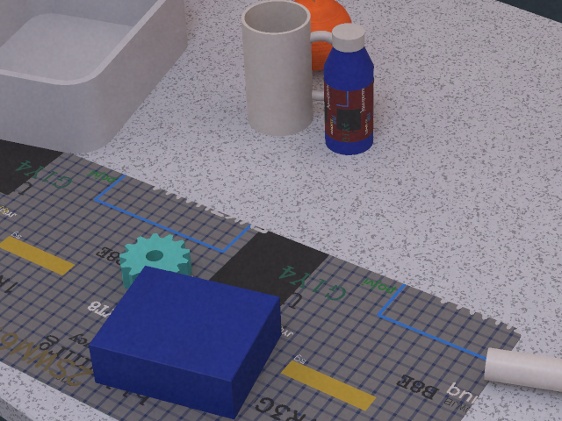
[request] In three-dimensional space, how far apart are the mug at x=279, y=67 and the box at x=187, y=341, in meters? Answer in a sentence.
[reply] In the real scene, the mug at x=279, y=67 and the box at x=187, y=341 are separated by 0.34 meters, point to point.
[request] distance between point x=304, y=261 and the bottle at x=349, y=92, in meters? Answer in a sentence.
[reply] Taking depth into account, point x=304, y=261 and the bottle at x=349, y=92 are 0.18 meters apart.
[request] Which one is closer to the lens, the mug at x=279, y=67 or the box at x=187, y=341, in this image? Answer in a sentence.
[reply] Of the box at x=187, y=341 and the mug at x=279, y=67, the one nearer the lens is the box.
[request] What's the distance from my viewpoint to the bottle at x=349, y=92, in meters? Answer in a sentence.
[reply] From where the picture was taken, the bottle at x=349, y=92 is about 1.19 meters away.
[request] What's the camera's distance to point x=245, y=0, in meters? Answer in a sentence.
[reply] The camera sees point x=245, y=0 at a depth of 1.48 meters.
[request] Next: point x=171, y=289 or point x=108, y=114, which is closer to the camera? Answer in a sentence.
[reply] In the comparison between point x=171, y=289 and point x=108, y=114, the closer to the camera is point x=171, y=289.
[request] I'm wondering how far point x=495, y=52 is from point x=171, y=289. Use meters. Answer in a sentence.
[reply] Between point x=171, y=289 and point x=495, y=52, the distance is 0.52 meters.
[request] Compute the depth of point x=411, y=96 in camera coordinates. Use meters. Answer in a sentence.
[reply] The camera depth at point x=411, y=96 is 1.31 meters.
